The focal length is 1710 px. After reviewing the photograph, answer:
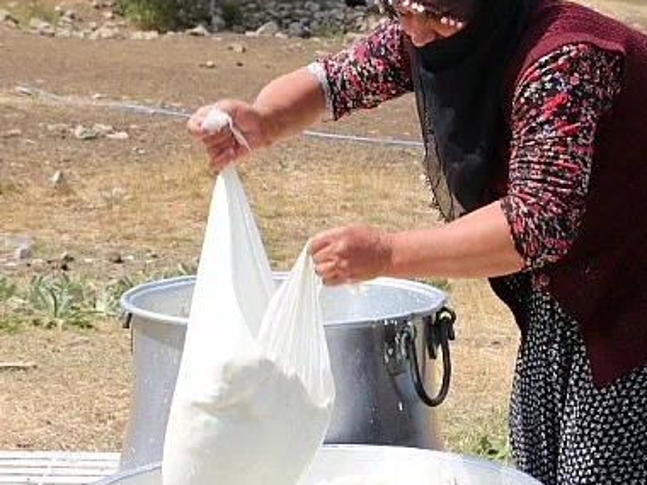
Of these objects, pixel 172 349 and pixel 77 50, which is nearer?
pixel 172 349

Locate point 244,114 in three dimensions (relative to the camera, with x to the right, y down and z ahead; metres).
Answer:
(-0.11, -0.18, 2.48)

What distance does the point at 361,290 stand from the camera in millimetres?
3087

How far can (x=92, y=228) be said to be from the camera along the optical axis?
24.6 feet

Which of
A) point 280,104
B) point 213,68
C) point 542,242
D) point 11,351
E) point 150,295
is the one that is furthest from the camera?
point 213,68

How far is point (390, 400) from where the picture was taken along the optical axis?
282 cm

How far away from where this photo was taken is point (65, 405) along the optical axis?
4.68 metres

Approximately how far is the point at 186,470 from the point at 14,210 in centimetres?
578

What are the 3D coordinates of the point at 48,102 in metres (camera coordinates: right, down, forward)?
(-1.71, -0.87, 10.72)

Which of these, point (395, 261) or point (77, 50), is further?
point (77, 50)

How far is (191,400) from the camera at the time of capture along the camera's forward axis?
2.12 metres

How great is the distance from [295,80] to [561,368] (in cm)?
61

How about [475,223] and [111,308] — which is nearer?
[475,223]

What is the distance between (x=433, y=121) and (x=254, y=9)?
1624 centimetres

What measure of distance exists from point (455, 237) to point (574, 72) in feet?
0.83

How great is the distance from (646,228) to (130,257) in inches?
188

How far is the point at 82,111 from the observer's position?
34.2 feet

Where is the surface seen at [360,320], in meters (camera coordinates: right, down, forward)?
(0.06, 0.13, 2.76)

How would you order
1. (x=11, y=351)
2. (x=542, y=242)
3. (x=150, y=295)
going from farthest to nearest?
(x=11, y=351) > (x=150, y=295) > (x=542, y=242)

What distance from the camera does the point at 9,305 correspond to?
5.85m

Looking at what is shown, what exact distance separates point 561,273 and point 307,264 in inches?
13.3

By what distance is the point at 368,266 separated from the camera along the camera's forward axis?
6.82ft

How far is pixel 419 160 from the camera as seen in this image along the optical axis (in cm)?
957
